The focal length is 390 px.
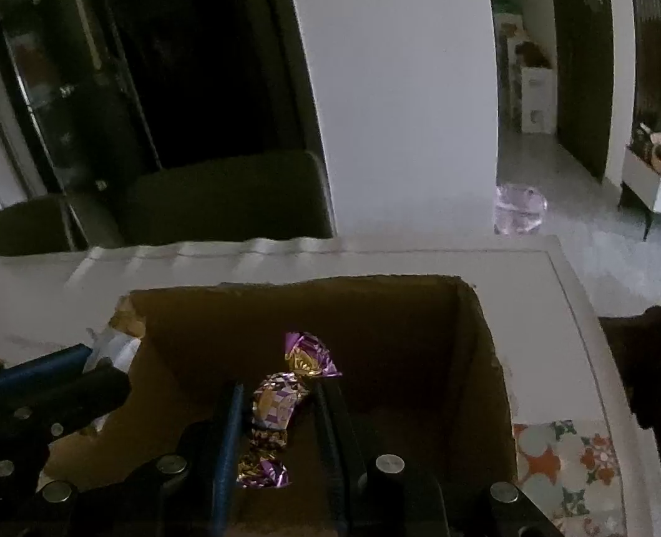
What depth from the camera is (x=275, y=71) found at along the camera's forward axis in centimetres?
122.0

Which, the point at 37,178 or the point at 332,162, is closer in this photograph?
the point at 332,162

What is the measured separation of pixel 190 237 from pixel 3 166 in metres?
1.694

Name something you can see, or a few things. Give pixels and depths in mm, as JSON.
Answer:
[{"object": "open brown cardboard box", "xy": [492, 401], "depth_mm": 159}, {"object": "purple foil candy", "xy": [283, 401], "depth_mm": 110}, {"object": "table", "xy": [580, 457], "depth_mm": 245}]

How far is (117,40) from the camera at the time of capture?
113.4 centimetres

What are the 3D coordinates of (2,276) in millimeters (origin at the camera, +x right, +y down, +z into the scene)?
(-737, 9, 638)

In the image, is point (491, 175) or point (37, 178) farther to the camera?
point (37, 178)

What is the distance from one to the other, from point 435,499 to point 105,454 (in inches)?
8.62

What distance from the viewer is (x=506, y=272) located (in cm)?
44.3

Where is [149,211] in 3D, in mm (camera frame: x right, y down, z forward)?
(-312, -103, 614)

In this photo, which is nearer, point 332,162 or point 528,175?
point 332,162

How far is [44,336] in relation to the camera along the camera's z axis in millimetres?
452

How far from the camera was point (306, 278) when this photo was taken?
0.486 metres

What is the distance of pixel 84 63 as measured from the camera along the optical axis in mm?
1198

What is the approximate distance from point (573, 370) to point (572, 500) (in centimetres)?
13.3

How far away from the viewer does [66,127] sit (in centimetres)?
139.9

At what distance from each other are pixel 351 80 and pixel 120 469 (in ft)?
3.805

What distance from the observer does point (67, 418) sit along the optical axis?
0.097 m
